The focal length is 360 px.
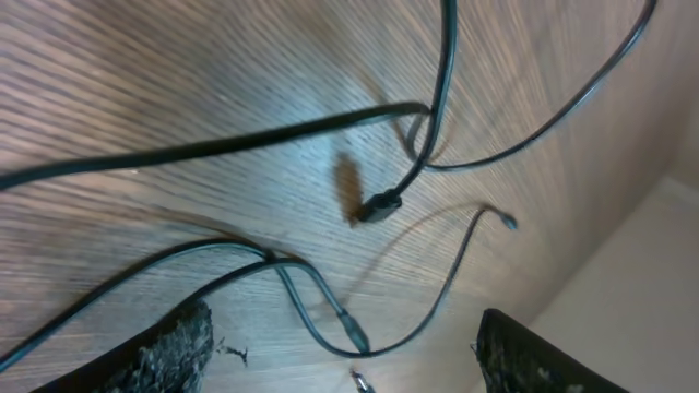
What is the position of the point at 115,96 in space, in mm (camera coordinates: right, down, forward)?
(-59, -25, 88)

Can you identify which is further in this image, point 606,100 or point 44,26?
point 606,100

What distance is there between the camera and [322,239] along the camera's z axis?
17.1 cm

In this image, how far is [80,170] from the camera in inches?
3.64

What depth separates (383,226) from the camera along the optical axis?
0.196m

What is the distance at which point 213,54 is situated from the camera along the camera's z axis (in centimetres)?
9.6

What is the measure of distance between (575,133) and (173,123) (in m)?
0.306

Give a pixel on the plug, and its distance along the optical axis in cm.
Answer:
(380, 204), 17.1 cm

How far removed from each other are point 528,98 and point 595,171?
253 mm

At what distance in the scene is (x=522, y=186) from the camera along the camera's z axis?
0.937 feet

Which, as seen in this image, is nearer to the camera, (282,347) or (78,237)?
(78,237)

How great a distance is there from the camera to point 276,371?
0.713 ft

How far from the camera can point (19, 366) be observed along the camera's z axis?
0.114 m

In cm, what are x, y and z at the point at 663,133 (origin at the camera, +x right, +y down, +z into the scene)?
(43.8, -8.9, 49.0)

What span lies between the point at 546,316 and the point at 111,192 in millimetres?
885

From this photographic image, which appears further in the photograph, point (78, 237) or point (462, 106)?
point (462, 106)

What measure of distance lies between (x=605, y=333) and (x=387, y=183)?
2.605 ft

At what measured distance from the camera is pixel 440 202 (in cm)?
21.9
